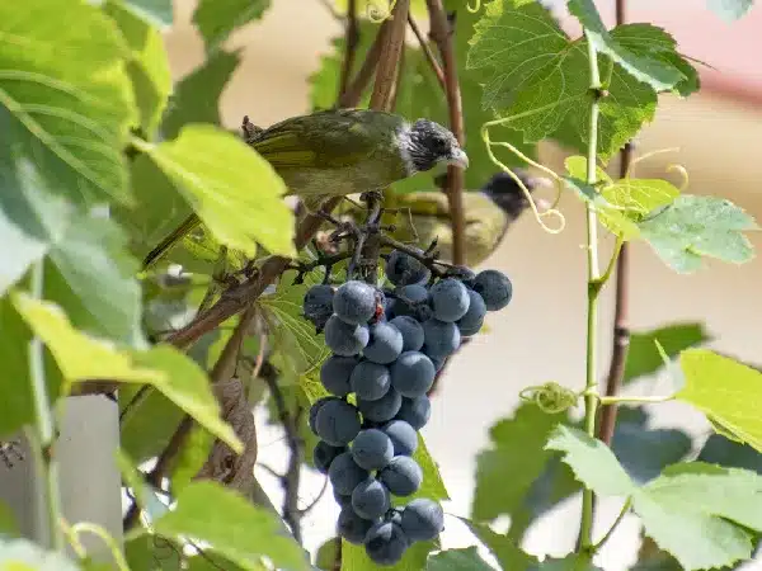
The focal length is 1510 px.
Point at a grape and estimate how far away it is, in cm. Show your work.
Pixel: (337, 423)
Endpoints: (332, 401), (343, 444)
Size in pixels = √((343 - 332)² + (444 - 401)²) = 44 px
True size ≈ 2.2 cm
Distance from the camera = focal length × true size / size in pixels = 1510 × 2.2 / 44 = 75.5 cm
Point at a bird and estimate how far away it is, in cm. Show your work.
Pixel: (342, 156)
Endpoints: (146, 255), (448, 131)
Size in pixels = √((448 - 146)² + (255 - 131)²) = 326 px
True size ≈ 21.4 cm
Distance from the camera = focal length × true size / size in pixels = 1510 × 21.4 / 326 = 99.1 cm
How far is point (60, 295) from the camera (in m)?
0.56
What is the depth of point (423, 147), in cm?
99.2
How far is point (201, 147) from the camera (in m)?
0.57
